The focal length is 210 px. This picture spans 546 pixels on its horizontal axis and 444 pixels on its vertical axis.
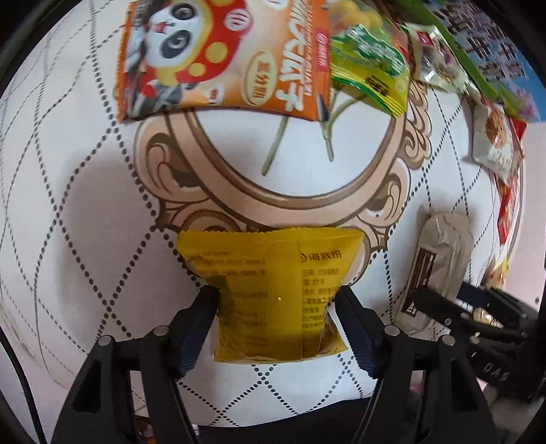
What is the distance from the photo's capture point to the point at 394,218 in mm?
142

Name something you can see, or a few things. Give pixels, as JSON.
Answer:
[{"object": "yellow snack packet", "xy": [274, 274]}, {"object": "orange panda bag", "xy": [222, 61]}, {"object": "green packet", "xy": [370, 64]}, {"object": "white dotted tablecloth", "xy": [85, 205]}]

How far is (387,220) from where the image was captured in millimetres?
140

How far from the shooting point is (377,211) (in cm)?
13.6

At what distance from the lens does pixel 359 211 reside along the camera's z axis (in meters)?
0.131

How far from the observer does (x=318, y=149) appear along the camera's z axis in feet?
0.381
